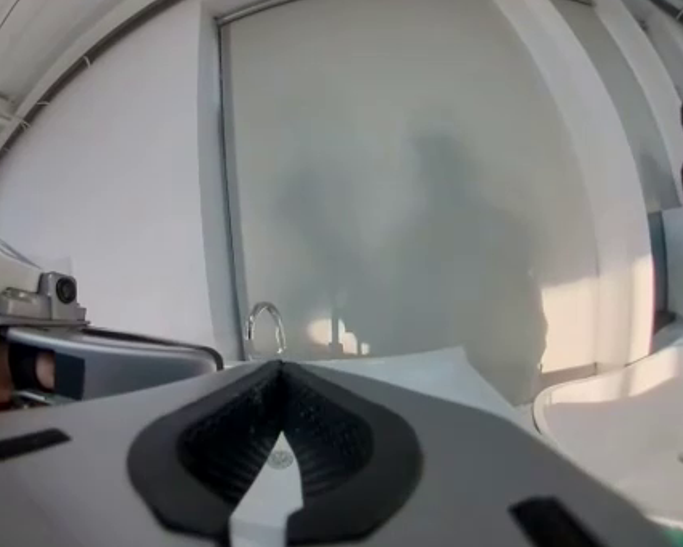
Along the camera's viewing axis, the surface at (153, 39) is 63 cm out.
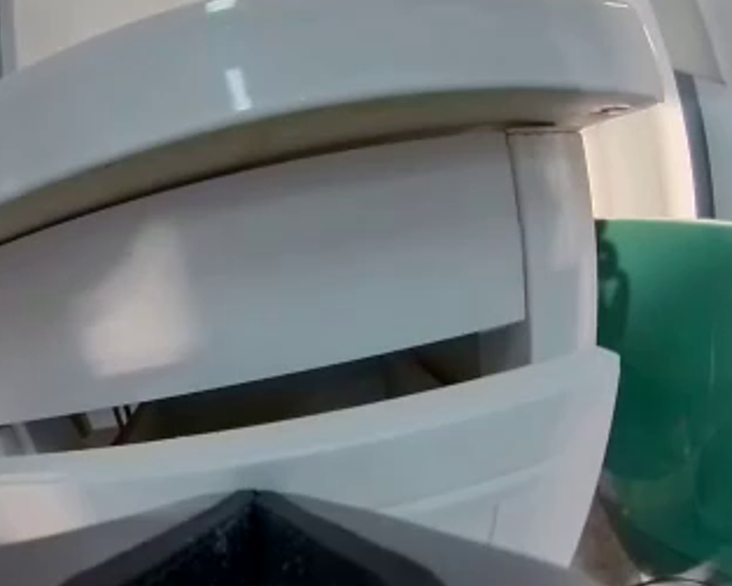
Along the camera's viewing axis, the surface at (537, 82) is 10 cm out.
